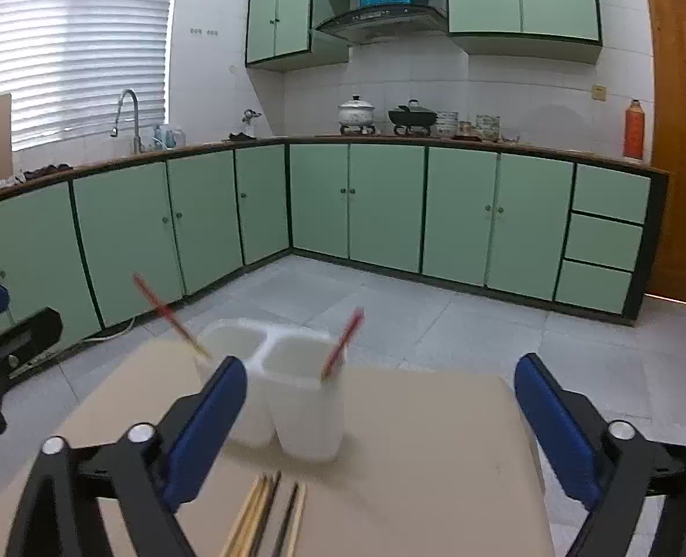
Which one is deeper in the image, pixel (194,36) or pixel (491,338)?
pixel (194,36)

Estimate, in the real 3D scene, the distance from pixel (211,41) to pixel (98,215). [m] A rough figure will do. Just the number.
1.5

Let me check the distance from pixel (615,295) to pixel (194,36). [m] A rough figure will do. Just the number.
2.9

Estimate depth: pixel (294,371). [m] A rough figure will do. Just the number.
0.3

